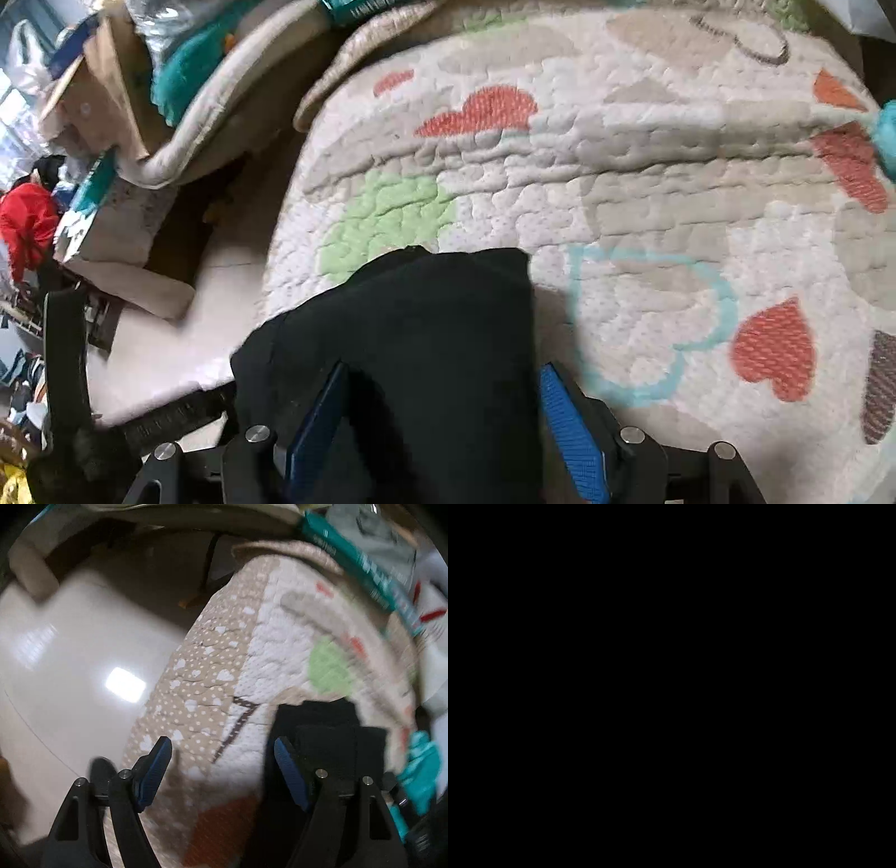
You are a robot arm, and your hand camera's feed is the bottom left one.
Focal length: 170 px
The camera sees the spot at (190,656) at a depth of 18.5 centimetres.
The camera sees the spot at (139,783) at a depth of 6.7 centimetres.
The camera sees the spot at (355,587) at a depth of 27.3 centimetres.
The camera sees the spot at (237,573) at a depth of 28.5 centimetres.
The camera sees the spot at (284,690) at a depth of 16.1 centimetres.
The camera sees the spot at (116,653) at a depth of 45.0 centimetres.
